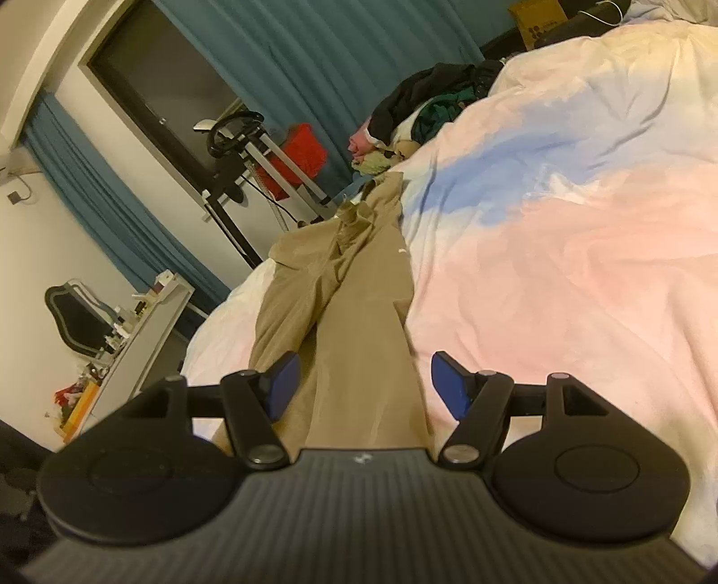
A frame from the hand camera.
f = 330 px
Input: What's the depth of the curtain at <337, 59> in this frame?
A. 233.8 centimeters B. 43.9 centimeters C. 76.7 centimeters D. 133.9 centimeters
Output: D.
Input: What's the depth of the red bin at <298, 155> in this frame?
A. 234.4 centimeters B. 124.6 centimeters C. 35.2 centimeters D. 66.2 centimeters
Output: B.
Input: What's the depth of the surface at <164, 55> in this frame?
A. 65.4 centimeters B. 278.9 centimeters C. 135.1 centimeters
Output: C.
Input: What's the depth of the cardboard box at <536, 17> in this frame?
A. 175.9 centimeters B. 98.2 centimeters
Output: B.
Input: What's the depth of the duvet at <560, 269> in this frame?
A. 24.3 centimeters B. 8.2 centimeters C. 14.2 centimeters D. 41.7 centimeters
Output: A.
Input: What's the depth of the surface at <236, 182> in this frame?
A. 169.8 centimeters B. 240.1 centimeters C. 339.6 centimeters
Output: A.
